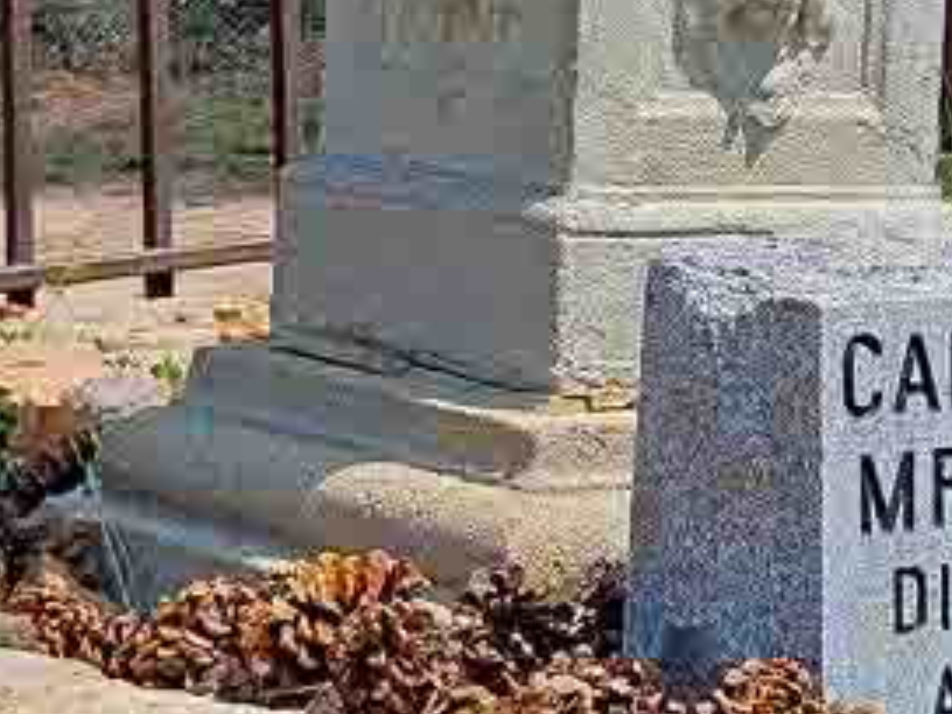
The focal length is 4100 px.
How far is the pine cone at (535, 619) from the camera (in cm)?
386.7
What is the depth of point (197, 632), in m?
3.953
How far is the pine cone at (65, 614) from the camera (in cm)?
410.9
